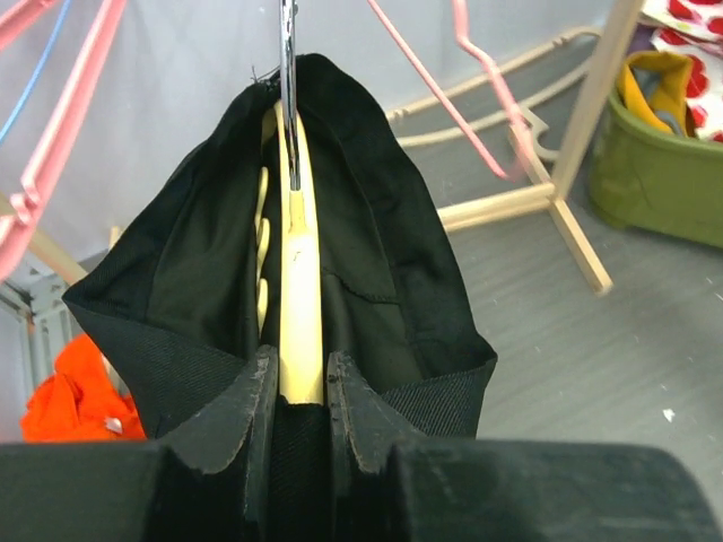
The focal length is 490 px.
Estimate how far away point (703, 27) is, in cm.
48.8
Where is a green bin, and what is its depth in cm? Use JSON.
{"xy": [691, 189], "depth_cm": 48.5}
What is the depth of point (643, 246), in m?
0.58
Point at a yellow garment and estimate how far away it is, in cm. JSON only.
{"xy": [668, 64], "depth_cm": 47.2}
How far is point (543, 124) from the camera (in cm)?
69.0
